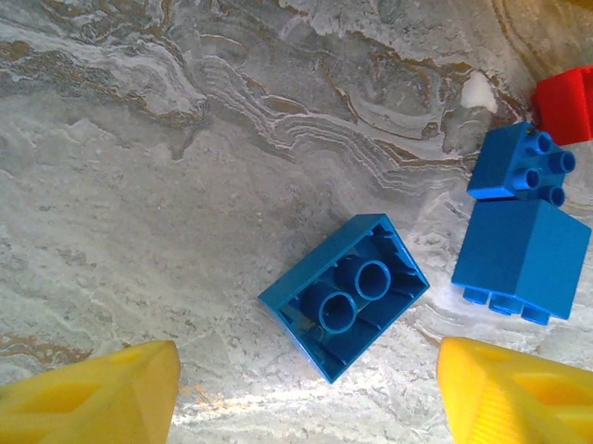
Q1. Two claims: the blue lego at [353, 286] is to the left of the blue brick at [522, 164], or the blue lego at [353, 286] is to the right of the blue brick at [522, 164], from the camera's view. Which direction appears in the false claim: left or right?
A1. Right.

Q2. If this photo were flipped vertically, top to bottom, would the blue lego at [353, 286] be on the left or right side of the blue brick at [522, 164]?
A2. Left.

Q3. Suppose the gripper grabbed at its current spot and missed the red lego at [562, 97]; from the camera's view, was the miss to the left or right of the red lego at [562, 97]?
A3. Left.

